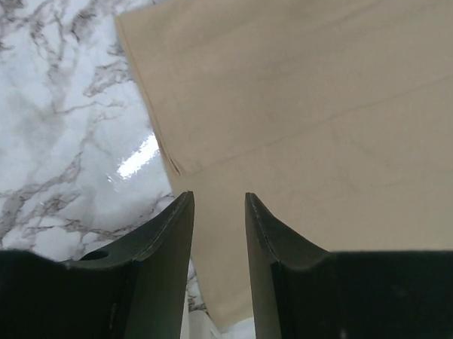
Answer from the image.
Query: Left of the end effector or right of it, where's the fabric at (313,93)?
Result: right
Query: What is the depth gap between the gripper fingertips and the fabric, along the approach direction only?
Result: 12.9 cm
